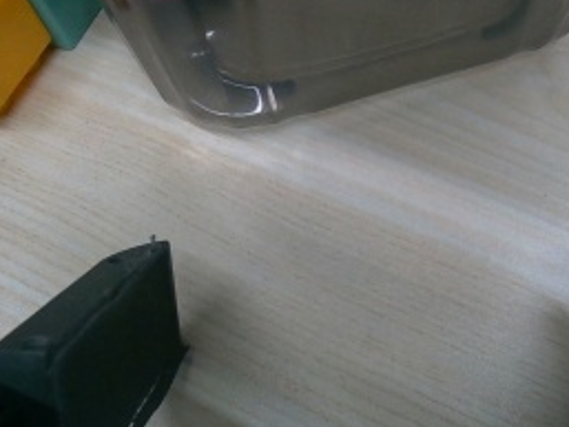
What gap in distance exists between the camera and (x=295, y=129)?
126 mm

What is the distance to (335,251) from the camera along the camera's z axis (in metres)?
0.108

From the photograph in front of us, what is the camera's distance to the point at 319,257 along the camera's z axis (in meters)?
0.107

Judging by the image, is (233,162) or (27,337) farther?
(233,162)

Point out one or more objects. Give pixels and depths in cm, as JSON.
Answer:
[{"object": "teal brick", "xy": [56, 1], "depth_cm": 13.4}]

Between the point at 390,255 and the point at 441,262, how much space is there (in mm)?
11

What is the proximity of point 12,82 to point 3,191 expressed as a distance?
1.15 inches

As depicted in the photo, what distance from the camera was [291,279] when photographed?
10.5 centimetres

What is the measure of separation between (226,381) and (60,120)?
0.277 feet

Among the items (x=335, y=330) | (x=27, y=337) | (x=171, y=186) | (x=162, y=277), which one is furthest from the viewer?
(x=171, y=186)

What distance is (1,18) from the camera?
0.126 m

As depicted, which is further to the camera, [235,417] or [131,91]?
[131,91]

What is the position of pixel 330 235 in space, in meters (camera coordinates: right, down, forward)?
(0.011, 0.005, 0.110)

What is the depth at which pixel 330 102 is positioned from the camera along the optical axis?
12.8cm

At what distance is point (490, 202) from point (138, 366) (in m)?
0.083

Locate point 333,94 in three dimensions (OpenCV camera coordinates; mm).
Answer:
(13, -31, 127)

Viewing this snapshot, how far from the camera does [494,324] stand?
9.5cm

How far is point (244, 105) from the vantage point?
0.124 metres
